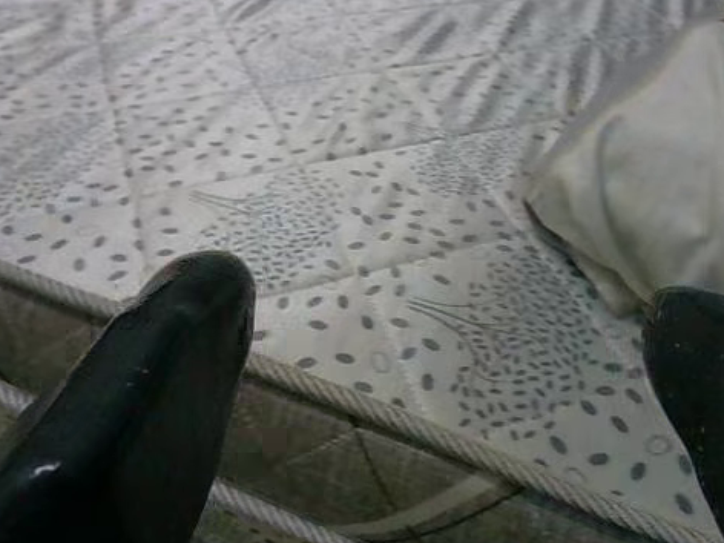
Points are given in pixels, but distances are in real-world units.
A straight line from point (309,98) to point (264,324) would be 20.7 cm long.
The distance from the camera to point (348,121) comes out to 42.3 cm.
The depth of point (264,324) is 30.2 cm.
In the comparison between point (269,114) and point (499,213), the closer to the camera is point (499,213).
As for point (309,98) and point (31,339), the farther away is point (309,98).
